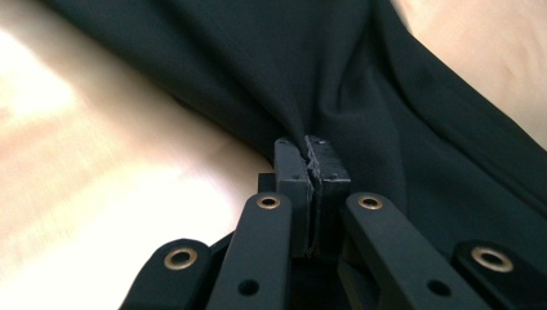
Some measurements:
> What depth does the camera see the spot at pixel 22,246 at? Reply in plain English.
In this image, the depth of the spot at pixel 22,246 is roughly 98 millimetres.
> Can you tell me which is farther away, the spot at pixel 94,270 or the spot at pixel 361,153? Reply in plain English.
Between the spot at pixel 94,270 and the spot at pixel 361,153, the object deeper in the scene is the spot at pixel 361,153.
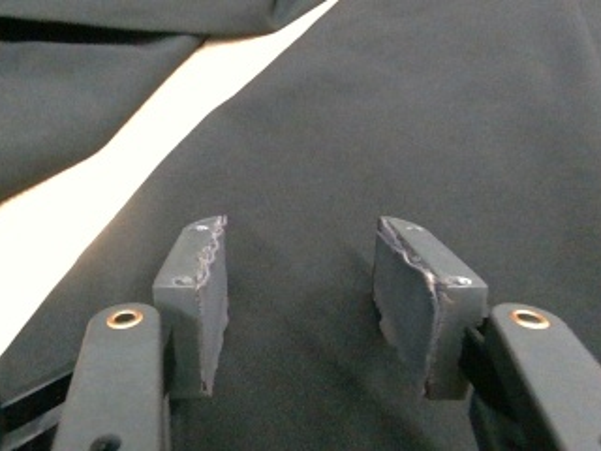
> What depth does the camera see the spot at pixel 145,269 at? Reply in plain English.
In this image, the depth of the spot at pixel 145,269 is roughly 136 millimetres.
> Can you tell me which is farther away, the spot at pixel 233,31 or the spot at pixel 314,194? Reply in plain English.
Between the spot at pixel 233,31 and the spot at pixel 314,194, the object deeper in the scene is the spot at pixel 233,31.
